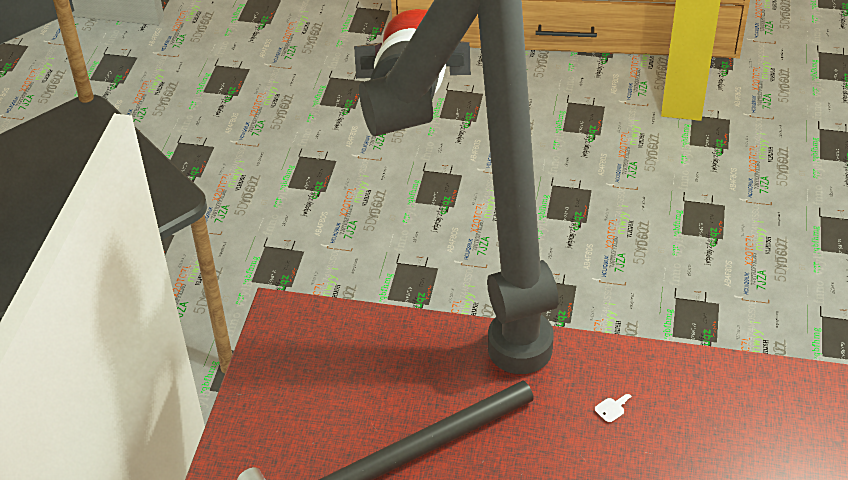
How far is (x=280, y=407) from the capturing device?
4.819 ft

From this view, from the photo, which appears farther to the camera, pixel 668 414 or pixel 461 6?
pixel 668 414

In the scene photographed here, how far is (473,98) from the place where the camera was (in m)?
3.263

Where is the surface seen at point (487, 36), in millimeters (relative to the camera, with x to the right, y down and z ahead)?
(60, -191, 1269)

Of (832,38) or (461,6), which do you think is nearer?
(461,6)

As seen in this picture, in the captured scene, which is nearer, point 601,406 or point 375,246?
point 601,406

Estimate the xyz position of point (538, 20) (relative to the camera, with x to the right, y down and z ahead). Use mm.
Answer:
(281, -538, 3308)

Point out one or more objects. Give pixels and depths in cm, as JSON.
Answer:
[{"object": "key", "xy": [611, 409], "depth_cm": 145.1}]

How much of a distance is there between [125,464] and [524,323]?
19.52 inches

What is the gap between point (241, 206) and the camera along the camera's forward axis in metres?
3.020

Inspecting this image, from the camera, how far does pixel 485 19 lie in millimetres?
1261

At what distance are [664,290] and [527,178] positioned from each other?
152.1 cm

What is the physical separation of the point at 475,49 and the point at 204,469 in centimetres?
214.0

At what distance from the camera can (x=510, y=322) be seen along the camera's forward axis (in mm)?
1456

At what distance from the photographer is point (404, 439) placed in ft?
4.612

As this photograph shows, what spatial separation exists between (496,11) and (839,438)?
58.6 centimetres

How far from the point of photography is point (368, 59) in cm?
153.7

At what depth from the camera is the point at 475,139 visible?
10.361ft
